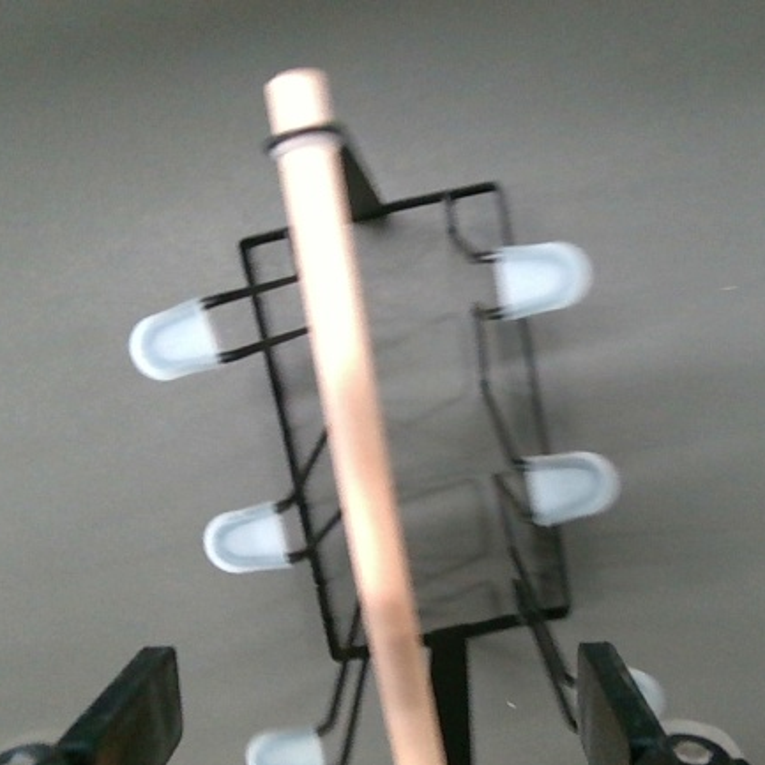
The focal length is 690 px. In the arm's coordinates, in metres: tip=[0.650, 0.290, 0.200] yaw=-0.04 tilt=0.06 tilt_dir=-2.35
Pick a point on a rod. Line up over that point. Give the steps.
Rod: pixel (318, 211)
Going straight down, the gripper lands at: (391, 641)
Error right in the image ≈ -0.015 m
Error up in the image ≈ 0.116 m
Image right, in the arm's axes = (cos(yaw), sin(yaw)) = (cos(-0.04), sin(-0.04)) = (0.999, -0.040)
Image up, in the arm's axes = (-sin(yaw), cos(yaw)) = (0.040, 0.999)
Move = error right × image right + error up × image up = -0.015 × (0.999, -0.040) + 0.116 × (0.040, 0.999) = (-0.010, 0.116) m
Goal = tip + move = (0.650, 0.290) + (-0.010, 0.116) = (0.640, 0.406) m
Distance to move = √((-0.010)² + 0.116²) = 0.116 m
Already lined up (within 0.02 m)? 0.116 ≥ 0.02, so no
